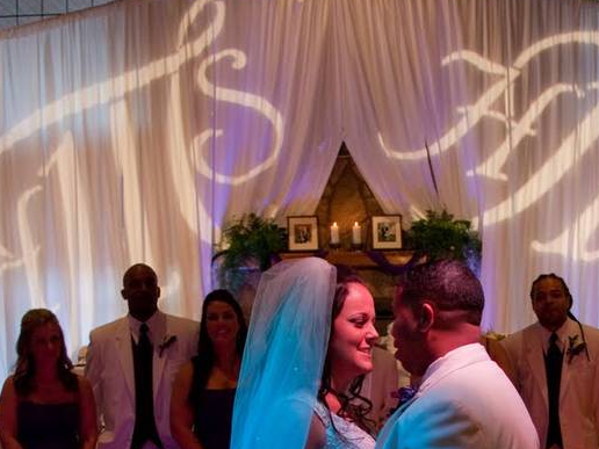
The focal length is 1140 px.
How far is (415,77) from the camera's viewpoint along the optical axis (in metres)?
7.62

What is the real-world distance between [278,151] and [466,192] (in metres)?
1.29

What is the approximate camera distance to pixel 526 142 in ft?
24.9

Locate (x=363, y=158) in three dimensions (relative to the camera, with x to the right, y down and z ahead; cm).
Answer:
(44, -45, 773)

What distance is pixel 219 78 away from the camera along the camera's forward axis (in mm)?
7614

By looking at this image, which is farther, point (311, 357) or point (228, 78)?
point (228, 78)

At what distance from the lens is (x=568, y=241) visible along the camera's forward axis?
7.61 metres

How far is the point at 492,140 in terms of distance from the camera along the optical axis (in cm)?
754

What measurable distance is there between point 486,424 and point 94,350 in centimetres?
357

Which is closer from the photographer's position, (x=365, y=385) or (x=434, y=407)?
(x=434, y=407)

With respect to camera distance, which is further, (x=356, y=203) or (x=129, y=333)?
(x=356, y=203)

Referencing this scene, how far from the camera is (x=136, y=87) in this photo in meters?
7.66

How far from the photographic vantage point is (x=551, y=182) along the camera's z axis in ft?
25.0

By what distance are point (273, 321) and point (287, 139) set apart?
5.02 m

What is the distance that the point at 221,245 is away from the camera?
7.60 meters

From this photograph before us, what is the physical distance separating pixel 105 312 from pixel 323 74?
217cm

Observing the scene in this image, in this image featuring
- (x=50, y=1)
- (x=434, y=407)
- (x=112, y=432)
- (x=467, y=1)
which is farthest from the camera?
(x=50, y=1)

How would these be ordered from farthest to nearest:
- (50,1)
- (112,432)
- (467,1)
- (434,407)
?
(50,1), (467,1), (112,432), (434,407)

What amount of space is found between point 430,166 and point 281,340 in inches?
202

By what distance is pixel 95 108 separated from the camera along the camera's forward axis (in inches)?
309

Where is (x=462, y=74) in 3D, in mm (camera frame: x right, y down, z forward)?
(1086, -998, 7529)

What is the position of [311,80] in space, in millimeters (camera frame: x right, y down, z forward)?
(82, -968, 7660)

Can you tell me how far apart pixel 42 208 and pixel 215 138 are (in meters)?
1.31
